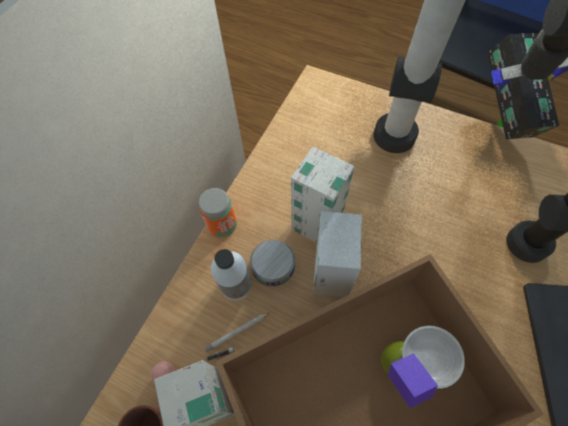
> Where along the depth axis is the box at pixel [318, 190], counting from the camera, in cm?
61cm
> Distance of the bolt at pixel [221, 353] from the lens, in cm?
68cm
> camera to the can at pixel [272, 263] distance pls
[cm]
73cm
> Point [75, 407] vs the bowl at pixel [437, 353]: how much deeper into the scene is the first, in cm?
51cm
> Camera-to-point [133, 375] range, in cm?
68cm
